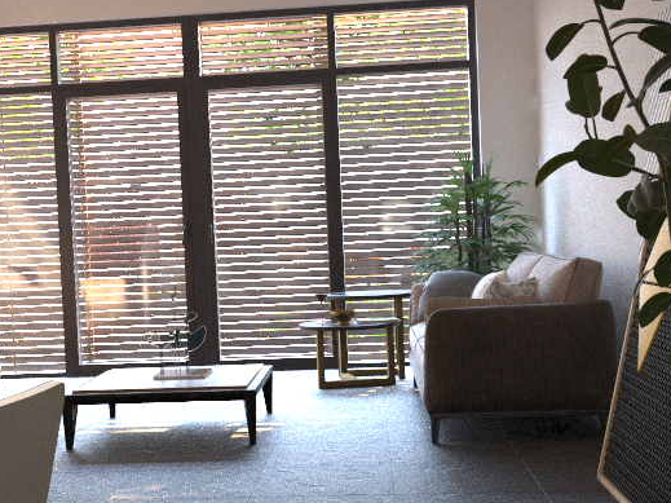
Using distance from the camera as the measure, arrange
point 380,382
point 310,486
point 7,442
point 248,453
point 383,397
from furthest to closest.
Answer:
1. point 380,382
2. point 383,397
3. point 248,453
4. point 310,486
5. point 7,442

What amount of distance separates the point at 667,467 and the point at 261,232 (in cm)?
570

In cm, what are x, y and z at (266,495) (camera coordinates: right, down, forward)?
(-29, 103, 477)

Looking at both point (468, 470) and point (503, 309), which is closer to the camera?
point (468, 470)

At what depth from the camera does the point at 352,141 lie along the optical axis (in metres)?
9.33

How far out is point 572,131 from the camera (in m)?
7.65

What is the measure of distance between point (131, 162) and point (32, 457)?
822 centimetres

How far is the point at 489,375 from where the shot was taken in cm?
579

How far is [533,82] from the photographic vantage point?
912 cm

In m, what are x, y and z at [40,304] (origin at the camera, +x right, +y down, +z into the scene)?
(-2.47, 0.44, 9.42)

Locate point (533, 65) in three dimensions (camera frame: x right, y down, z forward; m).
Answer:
(1.53, -1.45, 9.11)

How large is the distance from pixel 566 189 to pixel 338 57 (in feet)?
7.82

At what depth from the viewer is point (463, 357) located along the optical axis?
579 cm

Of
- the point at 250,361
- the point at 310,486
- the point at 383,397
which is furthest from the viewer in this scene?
the point at 250,361

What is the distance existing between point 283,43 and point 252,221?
1.47 m

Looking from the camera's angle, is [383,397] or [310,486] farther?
[383,397]

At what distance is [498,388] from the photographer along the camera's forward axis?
579 centimetres

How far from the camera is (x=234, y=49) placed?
30.7ft

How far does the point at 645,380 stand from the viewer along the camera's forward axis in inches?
178

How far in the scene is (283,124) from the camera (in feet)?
30.6

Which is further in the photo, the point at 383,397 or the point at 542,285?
the point at 383,397

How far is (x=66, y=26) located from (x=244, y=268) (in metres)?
2.46

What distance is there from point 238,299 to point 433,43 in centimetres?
259
